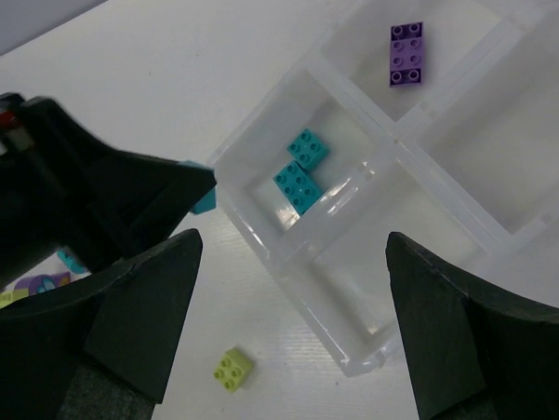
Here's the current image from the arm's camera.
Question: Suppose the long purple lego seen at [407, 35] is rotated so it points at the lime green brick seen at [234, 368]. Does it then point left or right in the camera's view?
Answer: Left

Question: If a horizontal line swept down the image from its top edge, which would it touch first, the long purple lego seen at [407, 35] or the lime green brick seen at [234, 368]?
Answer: The long purple lego

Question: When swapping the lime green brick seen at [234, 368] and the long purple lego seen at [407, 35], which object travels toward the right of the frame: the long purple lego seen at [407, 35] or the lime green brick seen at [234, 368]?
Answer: The lime green brick

